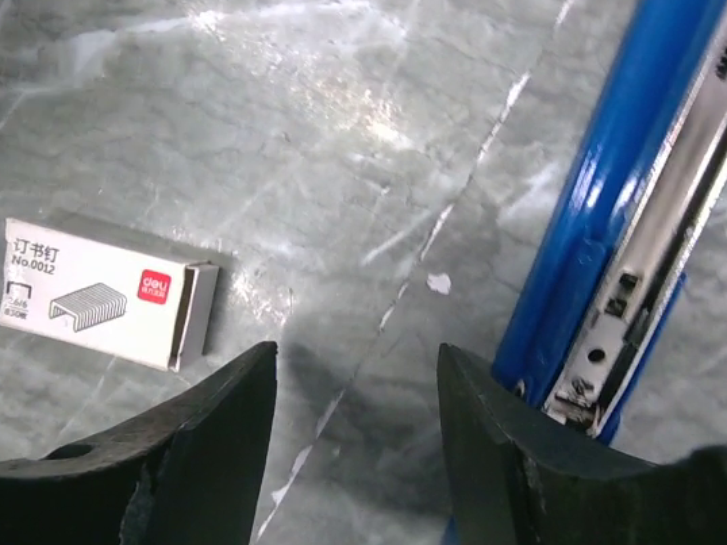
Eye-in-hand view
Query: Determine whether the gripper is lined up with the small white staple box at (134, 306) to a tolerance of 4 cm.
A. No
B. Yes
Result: A
